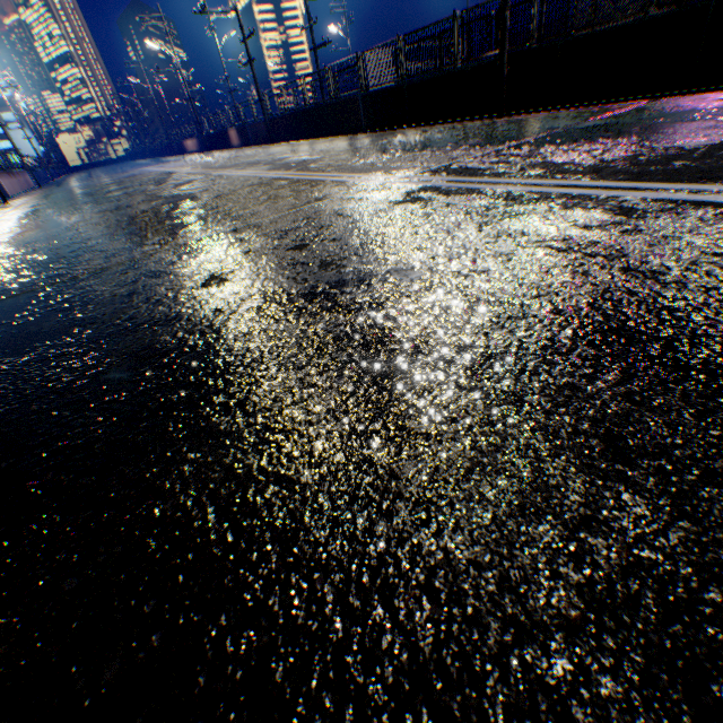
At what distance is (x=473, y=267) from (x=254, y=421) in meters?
1.41

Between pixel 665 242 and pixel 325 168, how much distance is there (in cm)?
640

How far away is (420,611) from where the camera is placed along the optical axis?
0.68m

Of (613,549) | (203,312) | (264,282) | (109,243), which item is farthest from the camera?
(109,243)

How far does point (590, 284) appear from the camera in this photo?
1593 millimetres

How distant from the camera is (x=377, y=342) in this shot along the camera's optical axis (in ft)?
4.87

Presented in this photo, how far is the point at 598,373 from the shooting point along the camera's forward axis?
1.12 metres

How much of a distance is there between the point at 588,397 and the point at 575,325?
41 centimetres

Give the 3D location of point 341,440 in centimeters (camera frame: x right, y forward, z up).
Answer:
(-6, 107, -23)

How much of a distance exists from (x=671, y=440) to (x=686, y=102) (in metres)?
8.60

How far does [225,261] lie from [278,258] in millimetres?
482

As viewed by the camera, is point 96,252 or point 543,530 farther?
point 96,252

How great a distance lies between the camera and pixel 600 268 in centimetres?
170

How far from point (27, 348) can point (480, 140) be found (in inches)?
286

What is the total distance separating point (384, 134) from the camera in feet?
40.9

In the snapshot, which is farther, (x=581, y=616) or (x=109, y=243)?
(x=109, y=243)

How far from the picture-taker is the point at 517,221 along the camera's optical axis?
2455 millimetres

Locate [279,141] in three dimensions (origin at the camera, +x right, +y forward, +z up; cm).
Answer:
(-496, 2188, 1330)

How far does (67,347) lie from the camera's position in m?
1.97

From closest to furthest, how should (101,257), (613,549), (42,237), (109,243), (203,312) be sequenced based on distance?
1. (613,549)
2. (203,312)
3. (101,257)
4. (109,243)
5. (42,237)

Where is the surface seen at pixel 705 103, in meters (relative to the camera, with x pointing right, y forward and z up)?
(5.46, 5.73, 4.09)

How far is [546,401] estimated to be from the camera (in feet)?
3.49

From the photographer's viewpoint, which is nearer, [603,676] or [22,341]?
[603,676]
